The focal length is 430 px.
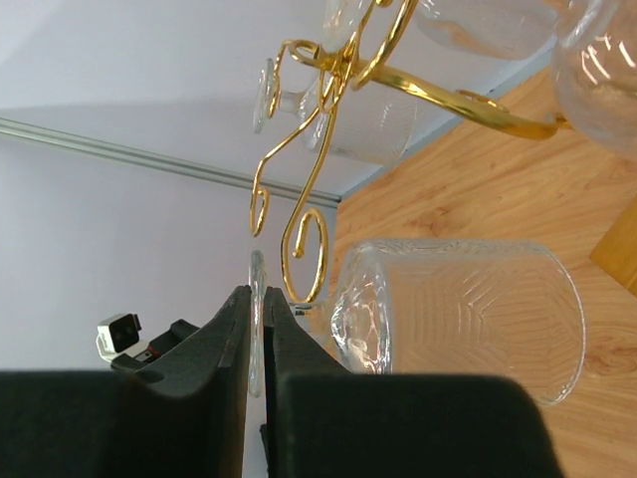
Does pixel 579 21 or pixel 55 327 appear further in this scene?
pixel 55 327

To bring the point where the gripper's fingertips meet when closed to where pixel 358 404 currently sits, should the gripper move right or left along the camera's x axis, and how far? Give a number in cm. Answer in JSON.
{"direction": "right", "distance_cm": 2.4}

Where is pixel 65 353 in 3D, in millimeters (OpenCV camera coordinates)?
(-555, 250, 884)

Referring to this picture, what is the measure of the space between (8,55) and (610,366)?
0.926 m

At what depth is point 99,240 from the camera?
37.28 inches

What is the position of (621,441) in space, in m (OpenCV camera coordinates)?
(0.247, 0.167, 0.376)

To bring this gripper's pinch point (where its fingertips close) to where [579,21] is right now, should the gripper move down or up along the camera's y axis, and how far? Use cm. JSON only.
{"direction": "up", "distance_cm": 9.3}

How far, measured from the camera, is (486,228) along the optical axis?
579 mm

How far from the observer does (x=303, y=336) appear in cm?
9.6

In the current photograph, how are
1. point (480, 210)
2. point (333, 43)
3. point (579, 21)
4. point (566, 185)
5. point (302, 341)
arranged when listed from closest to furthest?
1. point (302, 341)
2. point (579, 21)
3. point (333, 43)
4. point (566, 185)
5. point (480, 210)

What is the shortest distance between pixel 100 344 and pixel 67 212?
1.816 ft

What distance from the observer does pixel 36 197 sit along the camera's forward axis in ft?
3.000

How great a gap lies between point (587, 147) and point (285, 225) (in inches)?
29.51

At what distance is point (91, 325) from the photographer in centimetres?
91.2

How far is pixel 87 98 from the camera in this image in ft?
2.564

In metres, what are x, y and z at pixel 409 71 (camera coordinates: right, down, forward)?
(0.128, -0.239, 0.621)

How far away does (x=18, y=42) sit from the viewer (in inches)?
25.05

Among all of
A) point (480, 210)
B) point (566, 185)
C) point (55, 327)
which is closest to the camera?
point (566, 185)

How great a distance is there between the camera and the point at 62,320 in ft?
2.929

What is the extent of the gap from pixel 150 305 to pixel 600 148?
0.879 meters

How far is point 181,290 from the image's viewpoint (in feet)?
3.264

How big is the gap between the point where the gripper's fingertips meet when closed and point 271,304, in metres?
0.031

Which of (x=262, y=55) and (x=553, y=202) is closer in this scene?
(x=553, y=202)

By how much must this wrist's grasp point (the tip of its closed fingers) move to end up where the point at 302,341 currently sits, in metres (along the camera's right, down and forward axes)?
(0.017, 0.003, -0.056)

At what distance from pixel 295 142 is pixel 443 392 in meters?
0.872

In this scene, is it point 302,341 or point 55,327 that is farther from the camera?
point 55,327

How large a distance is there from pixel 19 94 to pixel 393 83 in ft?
2.842
